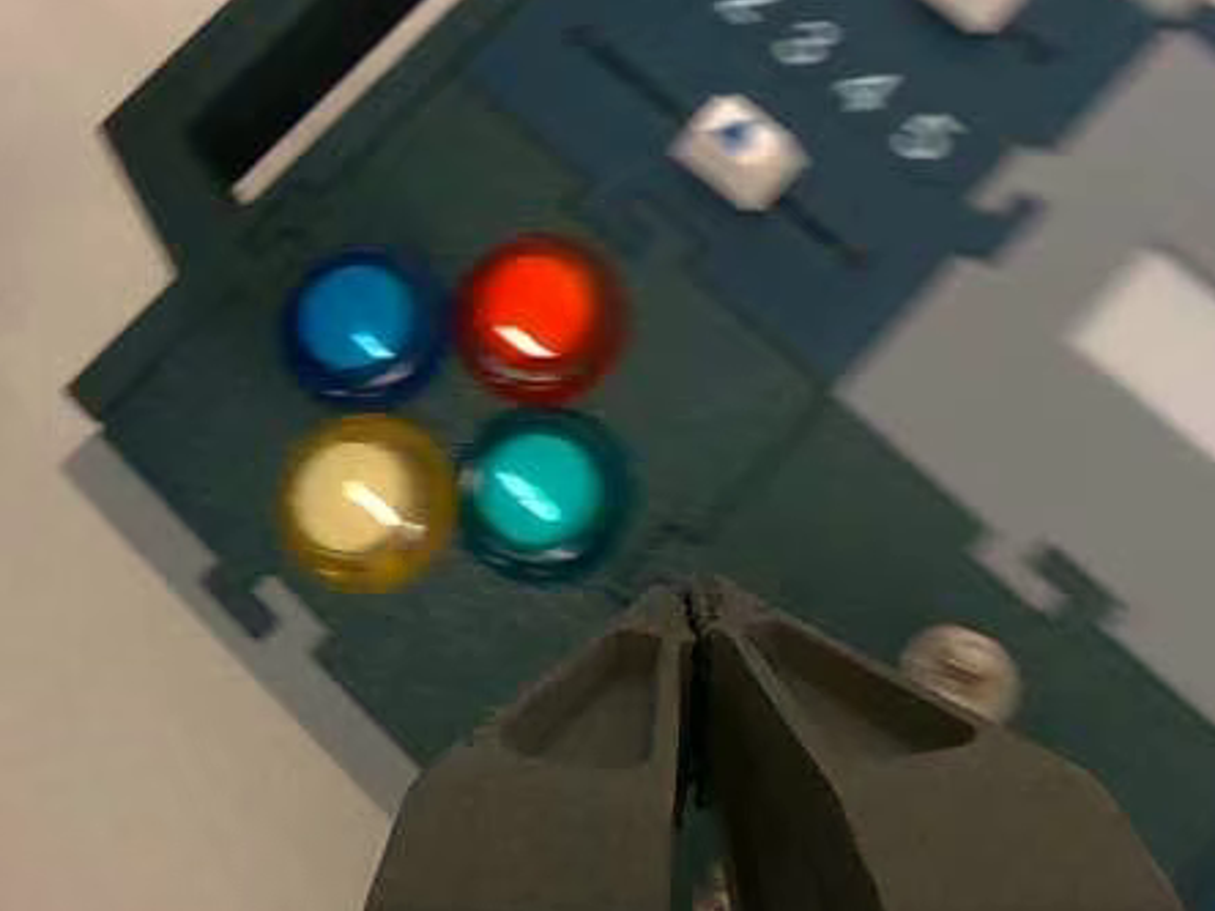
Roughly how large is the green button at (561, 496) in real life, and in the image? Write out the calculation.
True size ≈ 3.2 cm
Edge pixels: (458, 496), (633, 496)
Size in pixels = 633 - 458 = 175 px
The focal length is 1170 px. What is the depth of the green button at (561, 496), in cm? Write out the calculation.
Distance from the camera = focal length × true size / size in pixels = 1170 × 3.2 / 175 = 21.4 cm
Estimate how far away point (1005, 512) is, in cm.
20.8
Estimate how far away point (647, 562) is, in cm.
21.1
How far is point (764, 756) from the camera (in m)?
0.101
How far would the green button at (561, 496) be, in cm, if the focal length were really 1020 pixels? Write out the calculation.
Distance from the camera = focal length × true size / size in pixels = 1020 × 3.2 / 175 = 18.7 cm
